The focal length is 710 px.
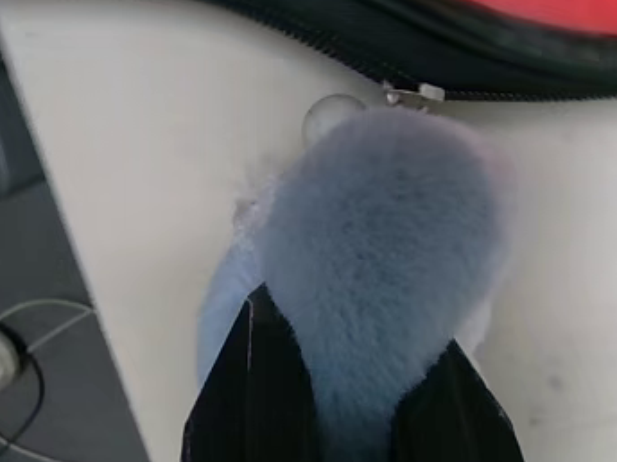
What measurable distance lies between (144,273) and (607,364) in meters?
0.117

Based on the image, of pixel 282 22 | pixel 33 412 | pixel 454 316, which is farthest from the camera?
pixel 33 412

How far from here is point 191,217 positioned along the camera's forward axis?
16.1 cm

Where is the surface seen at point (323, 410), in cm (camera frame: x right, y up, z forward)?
(0.2, -2.4, 9.4)

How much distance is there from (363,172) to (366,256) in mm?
14

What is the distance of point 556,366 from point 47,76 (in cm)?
13.9

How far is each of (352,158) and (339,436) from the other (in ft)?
0.140

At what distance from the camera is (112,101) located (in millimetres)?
154

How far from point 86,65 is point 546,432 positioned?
0.471 ft

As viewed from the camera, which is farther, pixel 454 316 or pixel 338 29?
pixel 338 29

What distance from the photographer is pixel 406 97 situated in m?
0.161

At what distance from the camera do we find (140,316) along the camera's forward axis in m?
0.165

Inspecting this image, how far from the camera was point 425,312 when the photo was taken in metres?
0.101

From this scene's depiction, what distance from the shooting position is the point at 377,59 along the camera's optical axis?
15.6 centimetres

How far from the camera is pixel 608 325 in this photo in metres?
0.176

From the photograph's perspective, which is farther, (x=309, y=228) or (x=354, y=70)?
(x=354, y=70)

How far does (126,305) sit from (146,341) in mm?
10

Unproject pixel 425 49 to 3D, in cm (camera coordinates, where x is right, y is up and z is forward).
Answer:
(2.5, 3.9, 15.5)

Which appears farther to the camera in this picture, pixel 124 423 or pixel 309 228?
pixel 124 423

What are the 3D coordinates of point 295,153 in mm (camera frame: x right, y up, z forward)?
(-3, 17, 160)

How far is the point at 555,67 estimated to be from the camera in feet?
0.514

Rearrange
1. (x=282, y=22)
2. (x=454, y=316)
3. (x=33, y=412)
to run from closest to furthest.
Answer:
(x=454, y=316) < (x=282, y=22) < (x=33, y=412)

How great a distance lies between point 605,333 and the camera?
0.177 meters
